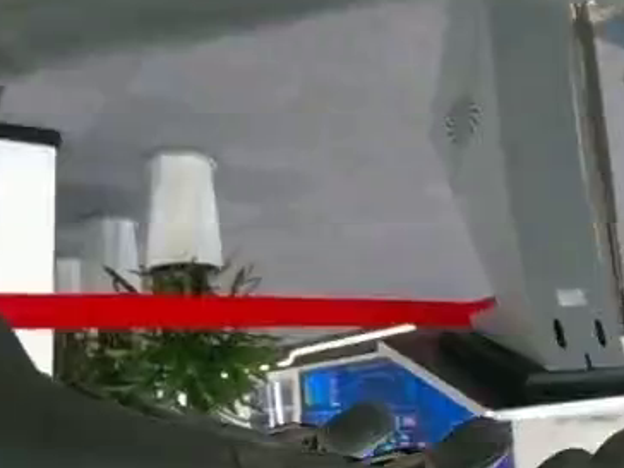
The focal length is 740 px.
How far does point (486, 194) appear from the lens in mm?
1271

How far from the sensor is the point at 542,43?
1.32 metres

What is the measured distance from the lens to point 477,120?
1301 mm

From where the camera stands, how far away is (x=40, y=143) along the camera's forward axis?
276.3 centimetres

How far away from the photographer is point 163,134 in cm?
278.6

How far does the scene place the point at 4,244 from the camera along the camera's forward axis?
8.736ft

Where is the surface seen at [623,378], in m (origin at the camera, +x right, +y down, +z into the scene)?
(0.528, 0.245, 1.180)

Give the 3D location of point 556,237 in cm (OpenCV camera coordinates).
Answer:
(41.8, 0.5, 122.4)

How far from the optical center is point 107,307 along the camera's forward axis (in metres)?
1.12

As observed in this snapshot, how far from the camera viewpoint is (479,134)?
129.3 cm

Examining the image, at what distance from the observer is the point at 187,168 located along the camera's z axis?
2.96 meters
